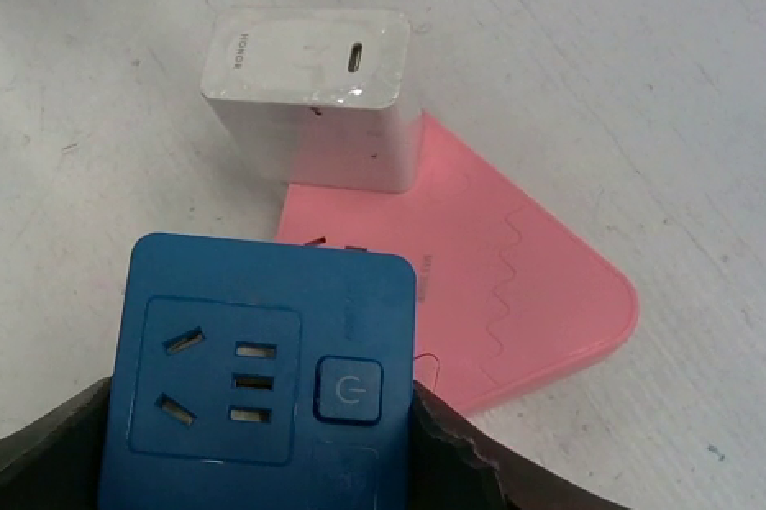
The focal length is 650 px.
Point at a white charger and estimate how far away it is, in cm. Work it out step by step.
Pixel: (304, 84)
Endpoints: (205, 97), (417, 101)
Size in pixels = sqrt((417 - 205)**2 + (101 - 97)**2) = 212 px
Real size ~ 5.7 cm
Depth = focal length * real size / size in pixels = 650 * 5.7 / 212 = 17.5 cm
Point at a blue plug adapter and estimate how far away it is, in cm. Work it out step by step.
Pixel: (259, 409)
Endpoints: (114, 378), (409, 404)
Size in pixels = sqrt((409 - 114)**2 + (404 - 378)**2) = 296 px
Real size ~ 5.7 cm
Depth = focal length * real size / size in pixels = 650 * 5.7 / 296 = 12.5 cm
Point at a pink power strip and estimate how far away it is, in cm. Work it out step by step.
Pixel: (522, 305)
Endpoints: (355, 190), (573, 371)
Size in pixels = sqrt((573 - 355)**2 + (371 - 190)**2) = 283 px
Real size ~ 8.9 cm
Depth = focal length * real size / size in pixels = 650 * 8.9 / 283 = 20.4 cm
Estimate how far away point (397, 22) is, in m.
0.163
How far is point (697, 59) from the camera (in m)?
0.251
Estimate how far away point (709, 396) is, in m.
0.229
